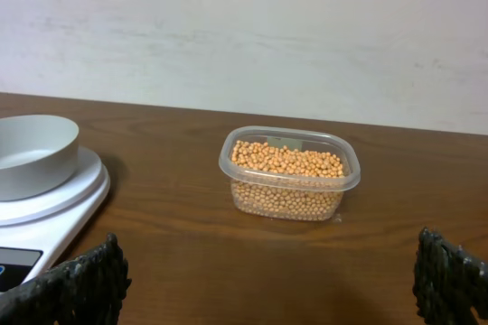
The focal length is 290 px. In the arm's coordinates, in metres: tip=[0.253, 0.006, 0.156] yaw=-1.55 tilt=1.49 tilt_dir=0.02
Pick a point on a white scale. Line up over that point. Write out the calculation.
White scale: pixel (29, 227)
Where the gripper would land: below the picture
Gap right in the picture ≈ -0.219 m
Gap up in the picture ≈ 0.145 m
Picture right, in the arm's axes = (cos(yaw), sin(yaw)) = (cos(-1.55), sin(-1.55)) = (0.021, -1.000)
Picture up, in the arm's axes = (-sin(yaw), cos(yaw)) = (1.000, 0.021)
Move = gap right × picture right + gap up × picture up = -0.219 × (0.021, -1.000) + 0.145 × (1.000, 0.021) = (0.140, 0.222) m
Target = tip + move = (0.253, 0.006) + (0.140, 0.222) = (0.393, 0.228) m
Distance to move = √(0.140² + 0.222²) = 0.262 m
Lined up before the move (within 0.02 m)? 0.262 ≥ 0.02, so no
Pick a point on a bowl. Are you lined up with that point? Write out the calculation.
Bowl: pixel (27, 143)
Where the gripper would land: below the picture
Gap right in the picture ≈ -0.277 m
Gap up in the picture ≈ 0.243 m
Picture right, in the arm's axes = (cos(yaw), sin(yaw)) = (cos(-1.55), sin(-1.55)) = (0.021, -1.000)
Picture up, in the arm's axes = (-sin(yaw), cos(yaw)) = (1.000, 0.021)
Move = gap right × picture right + gap up × picture up = -0.277 × (0.021, -1.000) + 0.243 × (1.000, 0.021) = (0.237, 0.282) m
Target = tip + move = (0.253, 0.006) + (0.237, 0.282) = (0.490, 0.288) m
Distance to move = √(0.237² + 0.282²) = 0.368 m
Lined up (within 0.02 m)? 0.368 ≥ 0.02, so no
